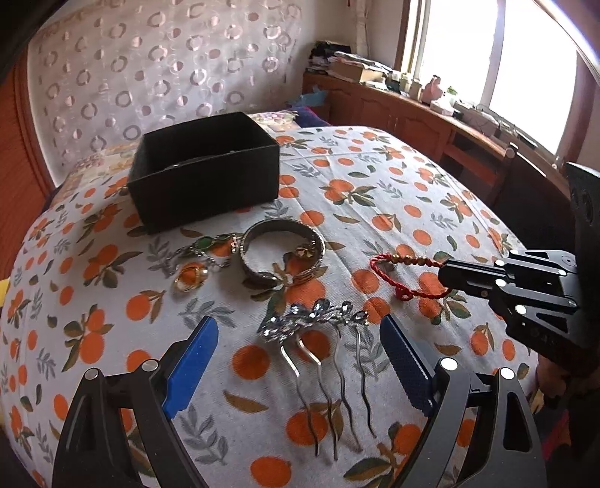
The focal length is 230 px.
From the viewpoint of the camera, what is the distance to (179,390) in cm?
6.5

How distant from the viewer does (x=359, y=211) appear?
212 millimetres

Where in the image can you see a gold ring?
(191,276)

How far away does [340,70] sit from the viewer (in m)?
1.363

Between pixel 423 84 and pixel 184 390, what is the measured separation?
6.001 ft

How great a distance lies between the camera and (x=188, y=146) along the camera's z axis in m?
0.232

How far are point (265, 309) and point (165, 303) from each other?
70 millimetres

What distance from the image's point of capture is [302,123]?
3.650 feet

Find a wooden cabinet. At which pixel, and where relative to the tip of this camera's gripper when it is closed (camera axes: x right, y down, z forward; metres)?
[431, 124], offset (0.739, -0.768, 0.851)

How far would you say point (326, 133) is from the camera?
0.340m

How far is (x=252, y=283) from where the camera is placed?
15.3 cm

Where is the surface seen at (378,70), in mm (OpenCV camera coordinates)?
(579, -1365, 1220)

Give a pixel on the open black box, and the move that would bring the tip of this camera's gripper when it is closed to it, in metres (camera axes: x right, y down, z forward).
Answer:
(204, 175), offset (-0.072, -0.096, 0.027)

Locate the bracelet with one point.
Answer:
[403, 276]

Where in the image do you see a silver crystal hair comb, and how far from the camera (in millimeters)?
(320,310), 133 millimeters

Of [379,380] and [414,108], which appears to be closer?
[379,380]

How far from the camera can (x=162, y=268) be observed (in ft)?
0.502

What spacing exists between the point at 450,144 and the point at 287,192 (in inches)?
47.92

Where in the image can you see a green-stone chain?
(206, 248)

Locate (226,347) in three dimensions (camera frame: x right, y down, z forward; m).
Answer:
(-0.043, 0.054, 0.123)

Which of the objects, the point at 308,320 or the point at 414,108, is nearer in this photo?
the point at 308,320

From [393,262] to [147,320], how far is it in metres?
0.187

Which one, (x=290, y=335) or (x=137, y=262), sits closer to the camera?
(x=290, y=335)
